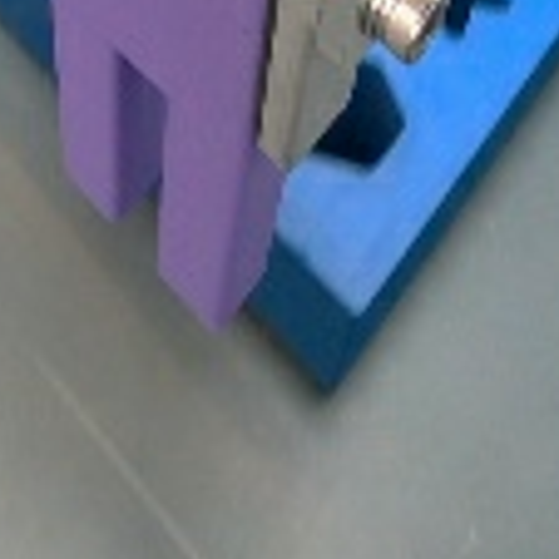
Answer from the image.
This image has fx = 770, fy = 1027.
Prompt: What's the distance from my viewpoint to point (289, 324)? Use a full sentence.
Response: The camera is separated from point (289, 324) by 29.0cm.

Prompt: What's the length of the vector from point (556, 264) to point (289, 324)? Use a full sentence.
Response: From point (556, 264) to point (289, 324) it is 11.4cm.

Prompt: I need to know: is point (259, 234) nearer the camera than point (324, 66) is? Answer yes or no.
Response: No.

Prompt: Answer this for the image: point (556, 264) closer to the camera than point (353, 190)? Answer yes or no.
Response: No.

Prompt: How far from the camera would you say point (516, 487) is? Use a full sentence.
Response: From where the picture was taken, point (516, 487) is about 29.5cm away.

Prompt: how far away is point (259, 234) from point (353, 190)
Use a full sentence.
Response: In the real scene, point (353, 190) and point (259, 234) are separated by 10.4cm, point to point.

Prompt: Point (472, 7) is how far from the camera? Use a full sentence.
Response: The range from the camera to point (472, 7) is 34.0cm.

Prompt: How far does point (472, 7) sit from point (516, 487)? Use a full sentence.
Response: The real-world distance between point (516, 487) and point (472, 7) is approximately 14.8cm.

